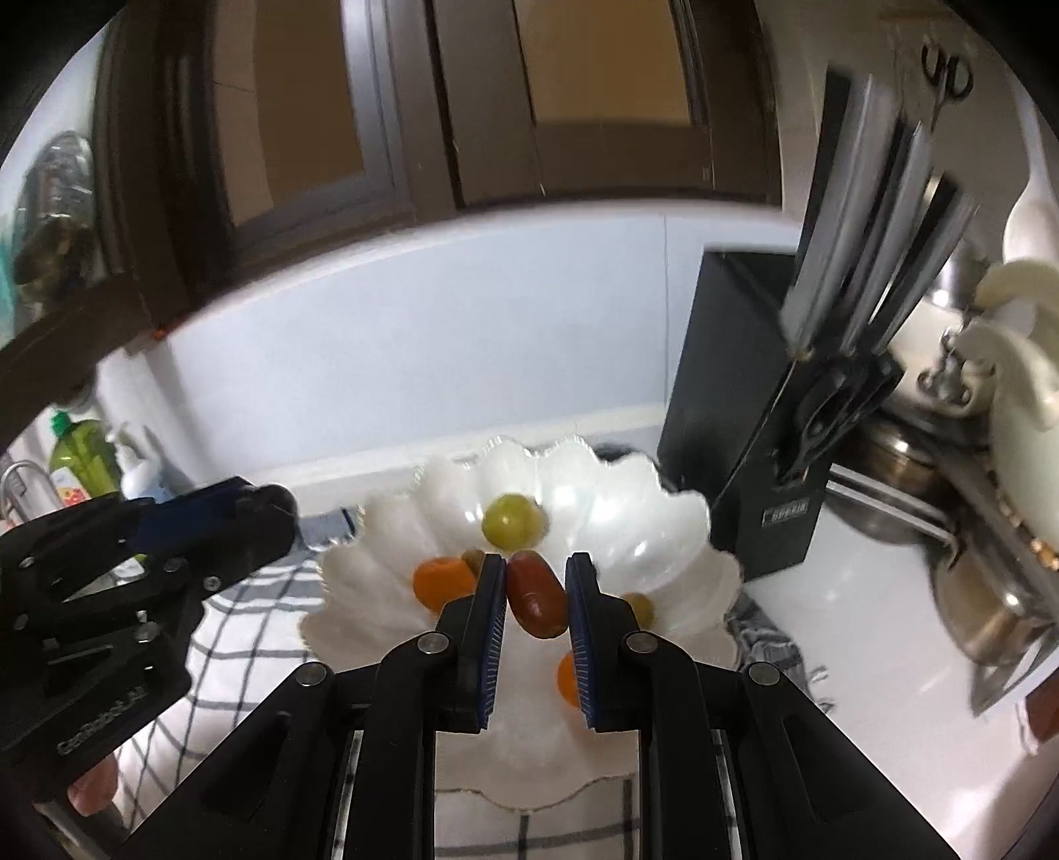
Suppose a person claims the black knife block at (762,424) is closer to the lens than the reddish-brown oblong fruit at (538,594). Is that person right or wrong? Wrong
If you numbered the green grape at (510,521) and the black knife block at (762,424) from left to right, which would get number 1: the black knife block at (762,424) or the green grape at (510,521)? The green grape
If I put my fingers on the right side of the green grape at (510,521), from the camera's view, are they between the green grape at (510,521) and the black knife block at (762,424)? Yes
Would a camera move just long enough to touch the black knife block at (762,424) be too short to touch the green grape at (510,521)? Yes
